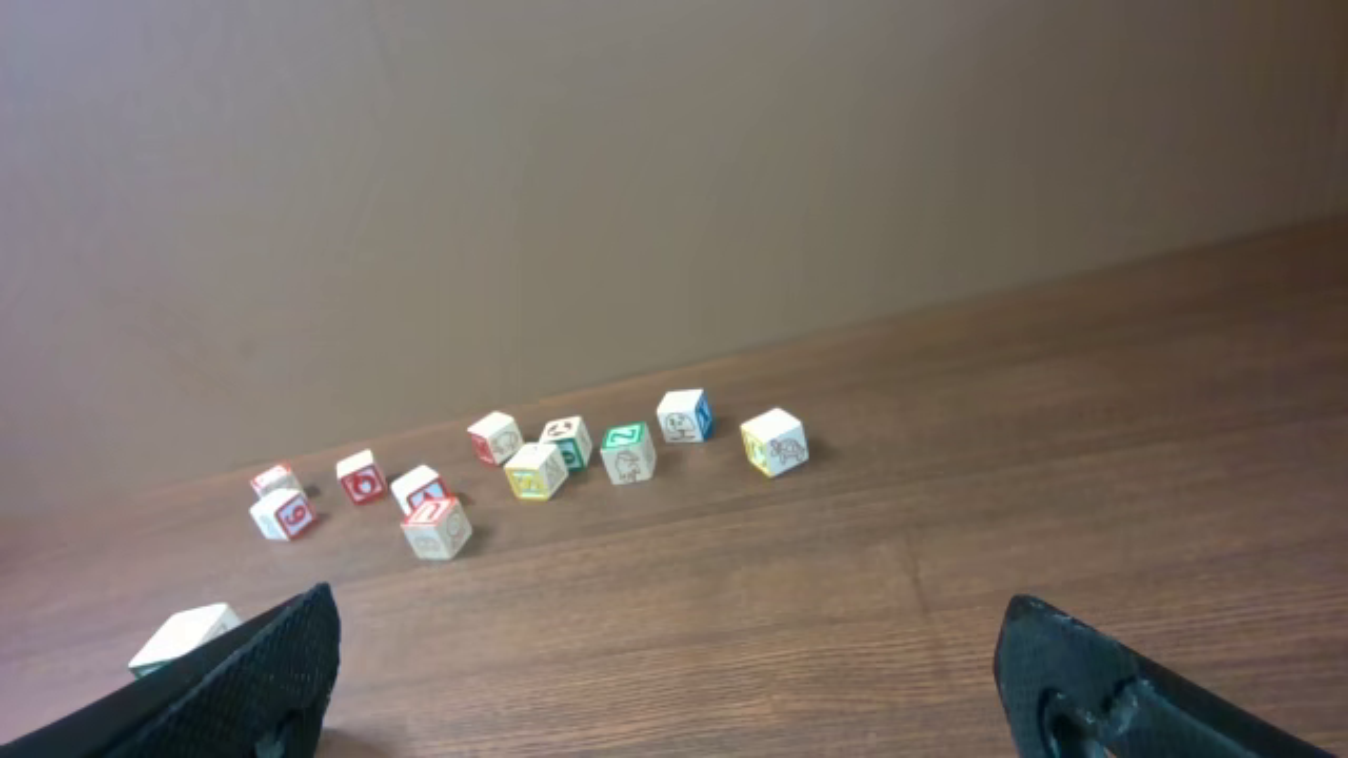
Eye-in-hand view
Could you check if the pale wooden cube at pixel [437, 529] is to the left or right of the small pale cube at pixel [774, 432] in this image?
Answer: left
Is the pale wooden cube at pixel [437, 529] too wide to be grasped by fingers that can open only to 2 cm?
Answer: yes
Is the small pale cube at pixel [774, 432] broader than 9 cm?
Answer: no
